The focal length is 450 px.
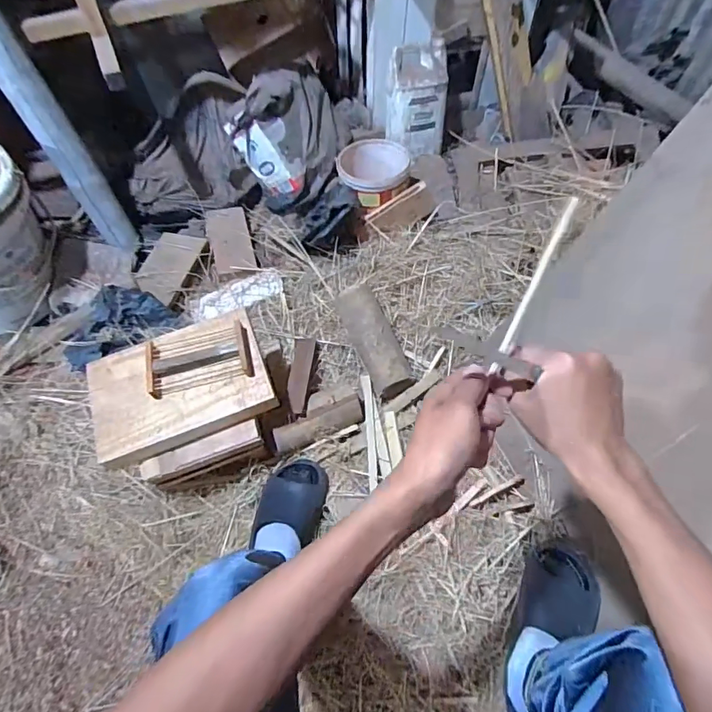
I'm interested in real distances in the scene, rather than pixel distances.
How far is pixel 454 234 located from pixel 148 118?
0.92m

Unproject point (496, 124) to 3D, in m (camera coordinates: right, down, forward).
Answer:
(0.418, -0.691, 1.346)

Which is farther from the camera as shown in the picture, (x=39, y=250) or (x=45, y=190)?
(x=45, y=190)

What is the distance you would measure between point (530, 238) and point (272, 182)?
0.67 m

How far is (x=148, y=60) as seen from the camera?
122.4 cm

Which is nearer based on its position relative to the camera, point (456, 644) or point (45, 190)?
point (456, 644)

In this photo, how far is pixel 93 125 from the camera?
1.18 metres

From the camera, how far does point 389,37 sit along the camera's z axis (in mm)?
1123

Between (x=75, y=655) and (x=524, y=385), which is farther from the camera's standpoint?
(x=75, y=655)

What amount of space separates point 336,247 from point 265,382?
44.7 centimetres

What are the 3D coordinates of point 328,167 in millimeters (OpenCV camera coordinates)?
(-73, -501, 1200)

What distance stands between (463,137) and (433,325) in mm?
704

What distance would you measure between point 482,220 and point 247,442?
0.74 m

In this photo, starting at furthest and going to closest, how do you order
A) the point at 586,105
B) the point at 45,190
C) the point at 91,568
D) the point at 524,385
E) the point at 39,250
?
the point at 586,105 → the point at 45,190 → the point at 39,250 → the point at 91,568 → the point at 524,385

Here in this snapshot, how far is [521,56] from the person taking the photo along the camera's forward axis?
3.715 feet

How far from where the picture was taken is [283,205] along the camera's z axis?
1180 millimetres

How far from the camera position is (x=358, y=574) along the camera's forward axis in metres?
0.30

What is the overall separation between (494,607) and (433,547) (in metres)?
0.13

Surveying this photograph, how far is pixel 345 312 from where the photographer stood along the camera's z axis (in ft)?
3.18

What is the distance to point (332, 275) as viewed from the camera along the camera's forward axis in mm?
1052

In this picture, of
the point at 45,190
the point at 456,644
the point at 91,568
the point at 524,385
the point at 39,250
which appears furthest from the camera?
the point at 45,190

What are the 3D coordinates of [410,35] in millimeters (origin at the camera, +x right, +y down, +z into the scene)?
(137, -808, 1138)

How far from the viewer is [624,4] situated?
1.44 meters
